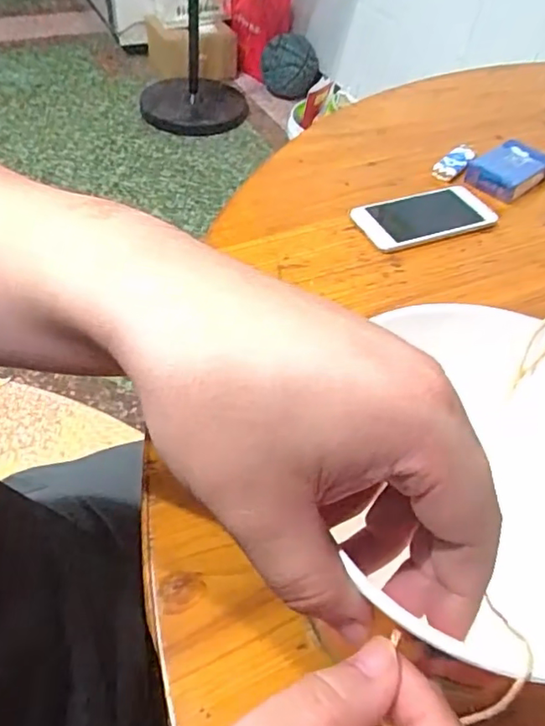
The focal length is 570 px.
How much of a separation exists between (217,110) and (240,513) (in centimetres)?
236.0

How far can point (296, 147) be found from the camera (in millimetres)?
639

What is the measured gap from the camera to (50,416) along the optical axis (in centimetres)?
129.9

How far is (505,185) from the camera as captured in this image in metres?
0.582

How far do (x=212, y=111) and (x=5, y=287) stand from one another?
7.464 ft

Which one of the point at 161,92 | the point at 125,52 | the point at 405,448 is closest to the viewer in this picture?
the point at 405,448

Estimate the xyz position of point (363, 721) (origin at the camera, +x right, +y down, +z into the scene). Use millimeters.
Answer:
(26, 102, 163)

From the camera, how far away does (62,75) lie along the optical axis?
2.467 metres

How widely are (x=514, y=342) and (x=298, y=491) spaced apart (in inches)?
6.18

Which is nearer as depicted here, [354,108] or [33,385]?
[354,108]

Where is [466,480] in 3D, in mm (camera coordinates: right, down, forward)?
(56, 34, 165)

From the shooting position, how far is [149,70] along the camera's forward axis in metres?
2.459

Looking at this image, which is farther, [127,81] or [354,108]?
[127,81]

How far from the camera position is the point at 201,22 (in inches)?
97.06

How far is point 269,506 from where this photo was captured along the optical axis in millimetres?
167

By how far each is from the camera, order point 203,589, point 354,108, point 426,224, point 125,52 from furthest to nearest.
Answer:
point 125,52
point 354,108
point 426,224
point 203,589

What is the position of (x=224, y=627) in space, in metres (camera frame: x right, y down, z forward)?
(-0.025, 0.138, 0.298)

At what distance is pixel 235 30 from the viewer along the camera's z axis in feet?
7.988

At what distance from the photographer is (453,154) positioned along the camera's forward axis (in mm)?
608

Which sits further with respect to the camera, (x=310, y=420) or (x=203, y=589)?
(x=203, y=589)

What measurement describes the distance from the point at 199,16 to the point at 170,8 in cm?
12.9

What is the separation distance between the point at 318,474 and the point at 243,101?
2489mm

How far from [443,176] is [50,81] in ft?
8.068
